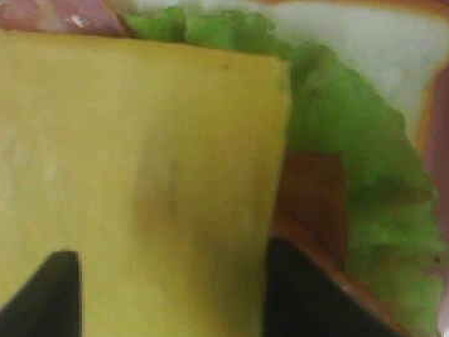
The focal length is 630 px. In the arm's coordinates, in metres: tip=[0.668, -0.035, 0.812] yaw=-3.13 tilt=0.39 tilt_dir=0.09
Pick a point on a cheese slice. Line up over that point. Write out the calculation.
Cheese slice: at (128, 153)
Going straight down, the gripper lands at: (174, 264)
Offset right in the image ≈ -0.015 m
Offset up in the image ≈ 0.017 m
Image right, in the arm's axes = (cos(yaw), sin(yaw)) = (cos(-3.13), sin(-3.13)) = (-1.000, -0.012)
Image up, in the arm's axes = (-sin(yaw), cos(yaw)) = (0.012, -1.000)
Move = offset right × image right + offset up × image up = -0.015 × (-1.000, -0.012) + 0.017 × (0.012, -1.000) = (0.015, -0.017) m
New position = tip + move = (0.668, -0.035) + (0.015, -0.017) = (0.683, -0.052) m
Length of the move = √(0.015² + (-0.017)²) = 0.023 m
Lined up before moving (within 0.02 m)? 0.023 ≥ 0.02, so no
